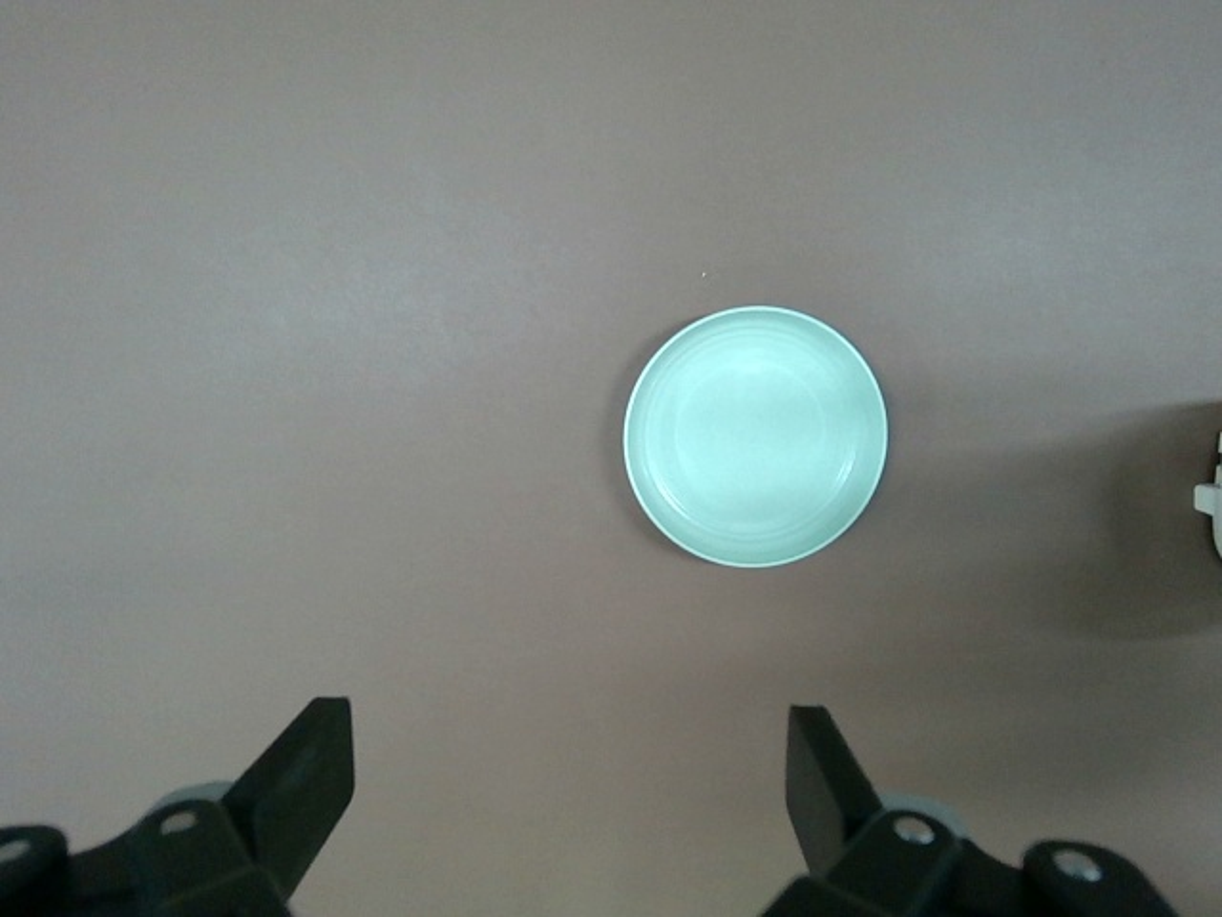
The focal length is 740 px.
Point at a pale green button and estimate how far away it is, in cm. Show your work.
Location: (757, 415)
Edge pixels: (625, 436), (886, 436)
Size in pixels = 886 - 625 = 261 px
True size ≈ 18.5 cm
Distance = focal length * true size / size in pixels = 740 * 18.5 / 261 = 52.5 cm
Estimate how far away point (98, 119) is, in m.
0.532
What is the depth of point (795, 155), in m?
0.515
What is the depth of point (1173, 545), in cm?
53.8
